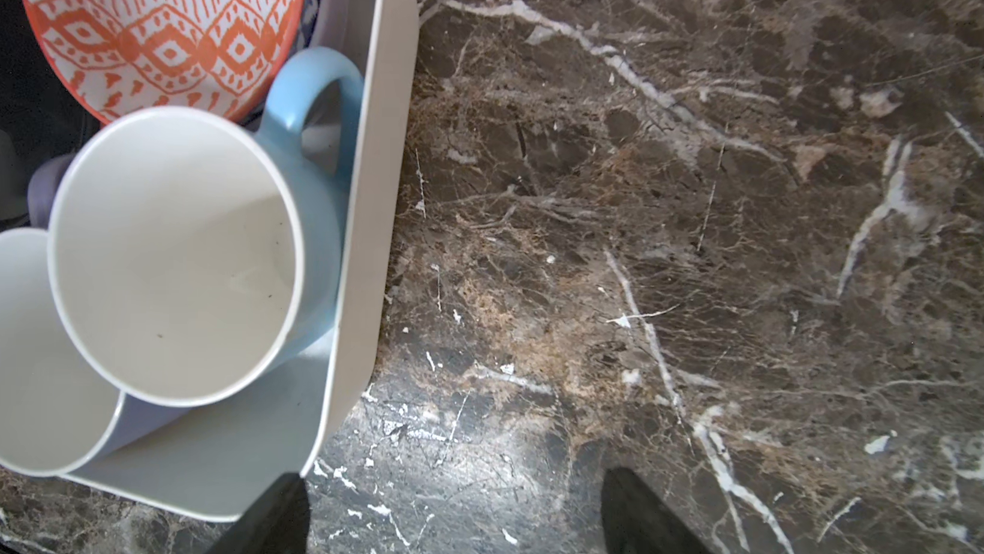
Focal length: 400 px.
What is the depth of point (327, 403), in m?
0.144
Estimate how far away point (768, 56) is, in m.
0.188
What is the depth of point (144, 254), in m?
0.141
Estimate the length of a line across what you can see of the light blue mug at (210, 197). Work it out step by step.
Actual span ≈ 7.5 cm
Endpoints: (177, 107), (272, 365)
Span in pixels = √((272 − 177)² + (365 − 107)²) = 275 px
